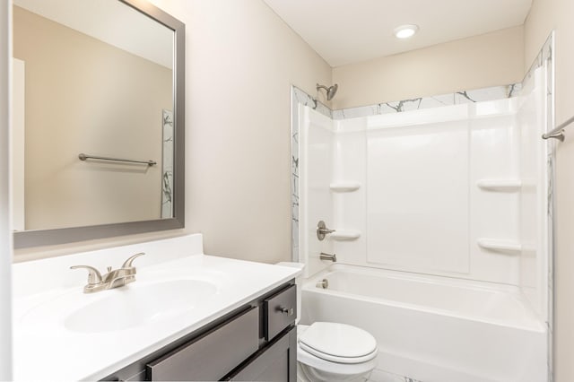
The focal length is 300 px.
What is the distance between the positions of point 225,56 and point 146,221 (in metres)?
0.98

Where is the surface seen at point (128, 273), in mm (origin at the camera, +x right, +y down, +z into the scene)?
(-525, 275, 999)

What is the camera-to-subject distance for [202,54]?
1.48m

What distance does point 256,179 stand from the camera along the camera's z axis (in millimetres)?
1854

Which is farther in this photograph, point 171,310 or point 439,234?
point 439,234

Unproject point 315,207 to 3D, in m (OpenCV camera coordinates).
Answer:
(0.24, 0.14, 2.51)

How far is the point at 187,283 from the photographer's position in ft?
3.59

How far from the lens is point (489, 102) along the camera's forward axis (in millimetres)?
2301

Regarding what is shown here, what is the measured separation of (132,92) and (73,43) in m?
0.24

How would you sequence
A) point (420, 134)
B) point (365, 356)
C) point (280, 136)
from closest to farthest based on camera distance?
point (365, 356) → point (280, 136) → point (420, 134)

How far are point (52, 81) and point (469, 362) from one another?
7.67 feet

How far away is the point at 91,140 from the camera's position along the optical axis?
41.4 inches

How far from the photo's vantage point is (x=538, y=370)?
158 centimetres

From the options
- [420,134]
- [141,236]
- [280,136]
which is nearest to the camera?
[141,236]

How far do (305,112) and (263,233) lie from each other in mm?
1041

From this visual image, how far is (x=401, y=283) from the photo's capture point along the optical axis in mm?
2535

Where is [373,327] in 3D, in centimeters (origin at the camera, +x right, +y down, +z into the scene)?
(56, 88, 195)

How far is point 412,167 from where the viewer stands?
2.57 metres

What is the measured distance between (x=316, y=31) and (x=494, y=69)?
55.4 inches

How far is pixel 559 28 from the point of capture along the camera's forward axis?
1.45 metres

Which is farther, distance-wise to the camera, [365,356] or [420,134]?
[420,134]

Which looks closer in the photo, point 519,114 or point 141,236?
point 141,236

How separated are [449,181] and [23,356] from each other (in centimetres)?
263
